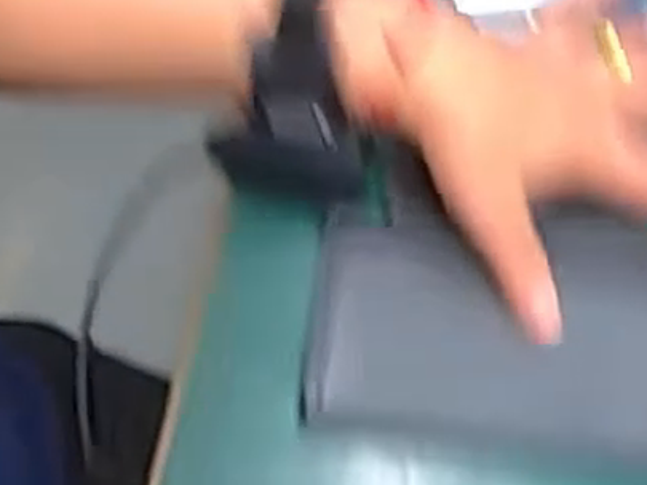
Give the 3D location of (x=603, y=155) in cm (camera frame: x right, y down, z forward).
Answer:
(11.6, -3.6, 49.8)

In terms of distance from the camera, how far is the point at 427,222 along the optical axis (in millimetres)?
513

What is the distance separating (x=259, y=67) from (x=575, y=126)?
0.440 ft

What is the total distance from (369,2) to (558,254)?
13.9cm

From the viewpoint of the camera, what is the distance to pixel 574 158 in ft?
1.614

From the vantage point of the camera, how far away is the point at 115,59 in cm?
47.3

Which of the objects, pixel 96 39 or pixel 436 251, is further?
pixel 436 251

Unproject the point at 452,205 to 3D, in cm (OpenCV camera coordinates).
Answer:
(5.3, -1.5, 48.7)

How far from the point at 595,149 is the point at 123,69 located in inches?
7.73

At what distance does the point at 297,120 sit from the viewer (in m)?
0.483

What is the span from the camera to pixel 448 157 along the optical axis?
0.469 metres

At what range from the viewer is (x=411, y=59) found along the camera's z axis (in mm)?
454

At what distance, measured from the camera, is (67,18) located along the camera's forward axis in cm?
45.8

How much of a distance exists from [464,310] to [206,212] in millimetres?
120

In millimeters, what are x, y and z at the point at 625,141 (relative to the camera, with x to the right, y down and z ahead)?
(125, -42, 501)

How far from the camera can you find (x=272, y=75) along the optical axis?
1.534ft

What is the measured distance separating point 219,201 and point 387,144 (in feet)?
0.254

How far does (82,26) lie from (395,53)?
12.2 centimetres

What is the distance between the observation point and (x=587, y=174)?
0.496m
